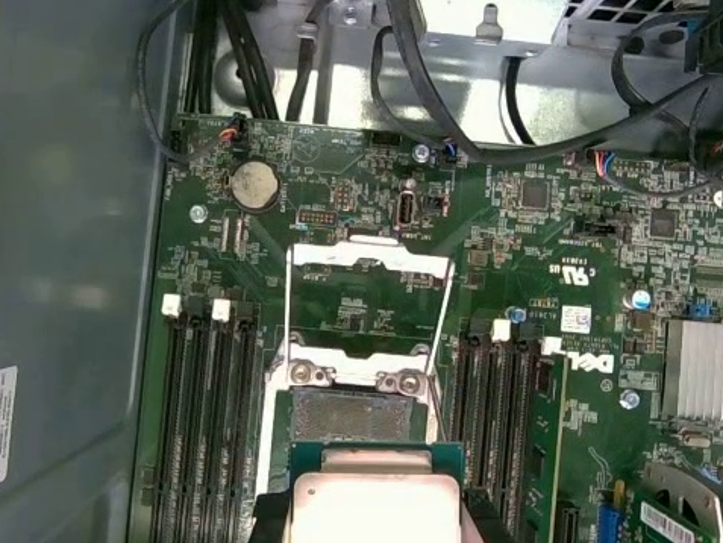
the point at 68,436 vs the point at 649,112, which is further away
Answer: the point at 649,112
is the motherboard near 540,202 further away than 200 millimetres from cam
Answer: yes
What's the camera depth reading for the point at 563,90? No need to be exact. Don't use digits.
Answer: two hundred eighty-four millimetres
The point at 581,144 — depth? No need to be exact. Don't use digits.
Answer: two hundred sixty millimetres
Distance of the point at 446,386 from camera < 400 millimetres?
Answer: yes
